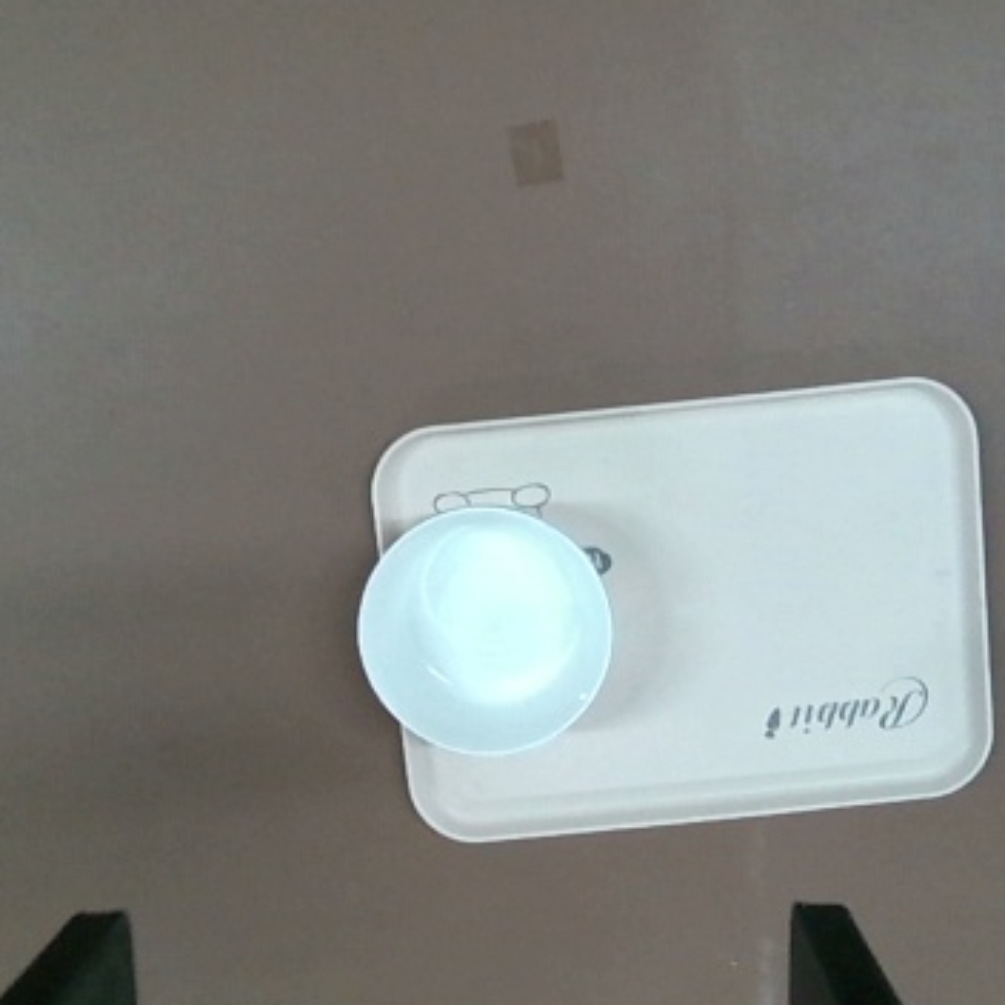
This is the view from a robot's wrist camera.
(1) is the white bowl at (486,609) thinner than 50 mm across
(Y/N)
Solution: N.
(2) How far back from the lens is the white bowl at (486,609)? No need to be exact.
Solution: 556 mm or so.
